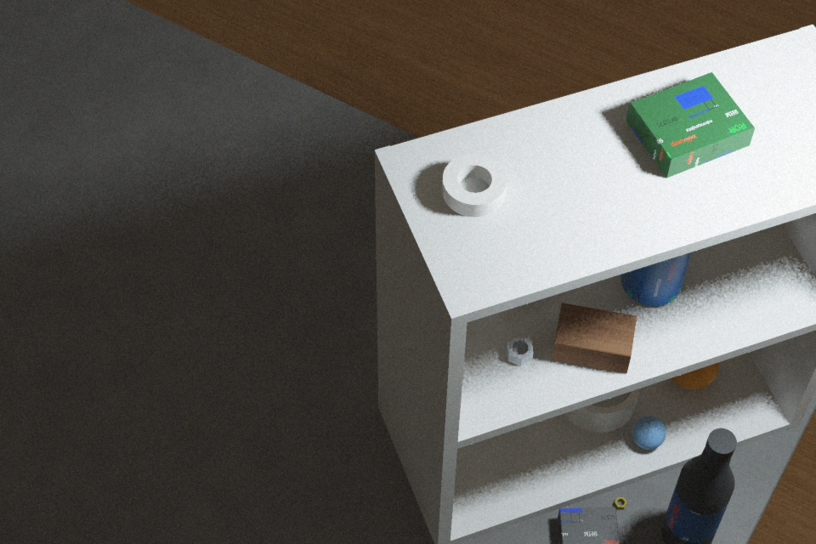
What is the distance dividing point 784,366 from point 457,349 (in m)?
0.579

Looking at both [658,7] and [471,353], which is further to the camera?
[658,7]

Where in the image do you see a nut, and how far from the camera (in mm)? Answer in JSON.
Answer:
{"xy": [522, 344], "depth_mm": 1626}

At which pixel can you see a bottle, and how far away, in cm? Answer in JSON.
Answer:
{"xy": [701, 493], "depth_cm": 165.9}

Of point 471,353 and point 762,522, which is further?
point 762,522

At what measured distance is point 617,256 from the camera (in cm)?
140.1

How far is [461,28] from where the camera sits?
10.381ft

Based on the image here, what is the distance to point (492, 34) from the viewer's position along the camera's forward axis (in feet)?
10.353

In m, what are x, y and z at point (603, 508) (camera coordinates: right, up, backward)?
(0.226, -0.274, -1.785)

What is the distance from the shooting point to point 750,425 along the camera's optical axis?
1.860 meters

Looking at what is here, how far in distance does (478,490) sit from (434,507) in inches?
4.23

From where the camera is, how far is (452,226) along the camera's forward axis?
55.82 inches

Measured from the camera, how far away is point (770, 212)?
4.690ft

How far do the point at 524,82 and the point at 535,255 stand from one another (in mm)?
1728

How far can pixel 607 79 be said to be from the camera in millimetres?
3091

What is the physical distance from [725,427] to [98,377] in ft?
2.524

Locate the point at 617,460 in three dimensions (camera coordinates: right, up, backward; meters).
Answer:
(0.249, -0.224, -1.833)

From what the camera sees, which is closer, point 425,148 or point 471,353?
point 425,148

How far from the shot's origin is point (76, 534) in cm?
179.1
